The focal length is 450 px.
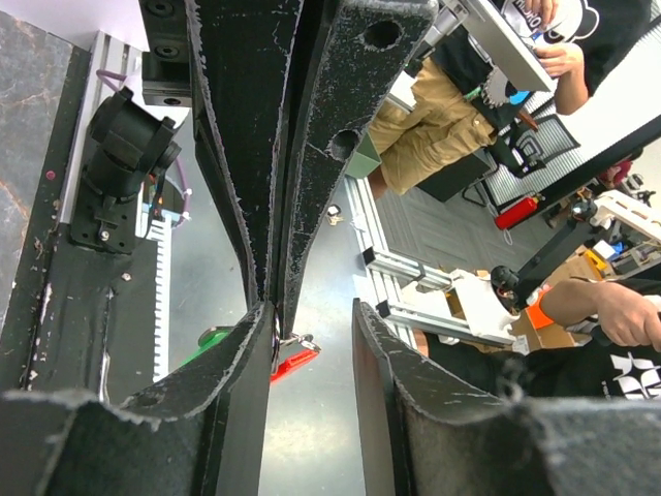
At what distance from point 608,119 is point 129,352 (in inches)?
169.69

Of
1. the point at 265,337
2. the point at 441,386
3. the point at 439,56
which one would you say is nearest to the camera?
the point at 441,386

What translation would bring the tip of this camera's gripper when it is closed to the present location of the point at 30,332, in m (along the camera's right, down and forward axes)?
(-0.276, 0.060, 0.259)

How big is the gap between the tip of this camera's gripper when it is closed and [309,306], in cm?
53.5

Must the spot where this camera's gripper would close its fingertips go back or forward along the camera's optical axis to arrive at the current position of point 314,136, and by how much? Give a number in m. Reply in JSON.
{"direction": "back", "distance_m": 0.034}

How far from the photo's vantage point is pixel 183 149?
2.211ft

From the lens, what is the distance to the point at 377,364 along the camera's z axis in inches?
3.54

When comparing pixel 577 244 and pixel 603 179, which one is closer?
pixel 577 244

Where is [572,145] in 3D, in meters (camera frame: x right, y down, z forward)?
(2.032, -0.864, 3.789)

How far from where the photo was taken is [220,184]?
6.48 inches

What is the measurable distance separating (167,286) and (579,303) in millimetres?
736

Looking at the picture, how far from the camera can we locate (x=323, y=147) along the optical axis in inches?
4.65

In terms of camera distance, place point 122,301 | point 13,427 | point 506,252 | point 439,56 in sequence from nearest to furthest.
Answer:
point 13,427 < point 122,301 < point 439,56 < point 506,252

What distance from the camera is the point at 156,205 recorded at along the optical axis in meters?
0.56

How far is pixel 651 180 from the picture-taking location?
4.13 m

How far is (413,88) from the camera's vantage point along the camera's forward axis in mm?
1475

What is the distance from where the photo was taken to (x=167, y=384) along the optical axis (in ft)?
0.25

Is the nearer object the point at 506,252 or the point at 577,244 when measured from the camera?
the point at 577,244

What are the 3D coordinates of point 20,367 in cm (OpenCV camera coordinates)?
(-27.8, 10.7, 38.7)

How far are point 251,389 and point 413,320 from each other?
2.460ft

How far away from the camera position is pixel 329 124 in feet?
0.37

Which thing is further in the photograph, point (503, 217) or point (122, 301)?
point (503, 217)

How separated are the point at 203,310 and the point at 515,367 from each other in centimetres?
73.1

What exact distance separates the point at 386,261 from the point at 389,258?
0.053 ft

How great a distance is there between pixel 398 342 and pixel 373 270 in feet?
2.45

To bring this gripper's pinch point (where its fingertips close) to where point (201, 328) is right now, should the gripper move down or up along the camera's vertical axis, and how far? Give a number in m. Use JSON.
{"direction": "down", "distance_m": 0.077}

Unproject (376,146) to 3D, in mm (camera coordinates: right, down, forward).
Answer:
(161, -360, 1584)
